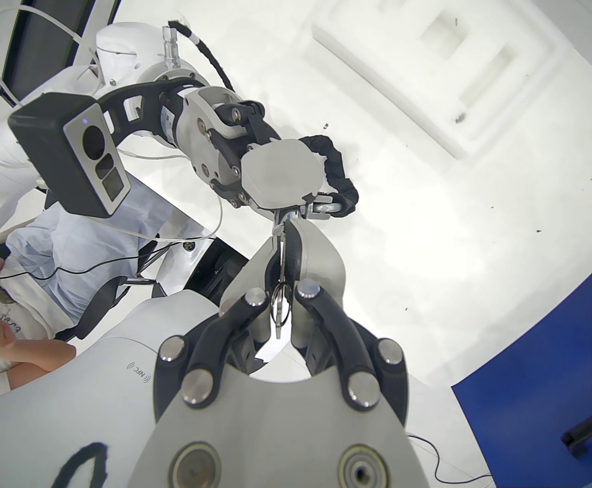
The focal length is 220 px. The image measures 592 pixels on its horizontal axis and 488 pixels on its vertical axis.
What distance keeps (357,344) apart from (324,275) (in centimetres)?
3.7

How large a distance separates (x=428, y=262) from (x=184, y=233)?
0.74 meters

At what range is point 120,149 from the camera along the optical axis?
0.45 meters

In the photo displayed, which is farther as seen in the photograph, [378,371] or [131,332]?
[131,332]

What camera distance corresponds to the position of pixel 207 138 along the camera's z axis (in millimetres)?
152

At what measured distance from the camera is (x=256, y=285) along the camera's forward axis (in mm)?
96

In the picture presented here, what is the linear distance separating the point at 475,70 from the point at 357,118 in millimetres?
173

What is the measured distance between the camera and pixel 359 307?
1.453 ft

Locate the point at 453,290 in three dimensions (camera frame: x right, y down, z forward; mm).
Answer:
(308, 106, 394)

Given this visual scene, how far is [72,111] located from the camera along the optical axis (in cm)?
10.1

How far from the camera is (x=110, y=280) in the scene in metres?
0.60

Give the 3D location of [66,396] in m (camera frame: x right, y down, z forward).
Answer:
(-0.271, 0.199, 0.239)

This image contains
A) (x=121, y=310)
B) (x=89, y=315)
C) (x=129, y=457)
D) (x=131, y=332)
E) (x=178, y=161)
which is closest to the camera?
(x=129, y=457)

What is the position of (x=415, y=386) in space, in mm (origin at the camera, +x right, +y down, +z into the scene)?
(704, 848, 1158)

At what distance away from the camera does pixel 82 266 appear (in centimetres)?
56.0

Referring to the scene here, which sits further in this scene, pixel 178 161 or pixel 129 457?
pixel 178 161

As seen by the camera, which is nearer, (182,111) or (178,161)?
(182,111)

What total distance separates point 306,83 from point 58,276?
0.79 m

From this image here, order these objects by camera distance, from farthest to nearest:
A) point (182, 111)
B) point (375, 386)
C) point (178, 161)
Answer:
point (178, 161)
point (182, 111)
point (375, 386)

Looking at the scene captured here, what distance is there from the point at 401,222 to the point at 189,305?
45.3cm

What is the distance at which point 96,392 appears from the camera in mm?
259

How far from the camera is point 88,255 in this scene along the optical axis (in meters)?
0.56

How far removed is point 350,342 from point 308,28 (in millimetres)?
446
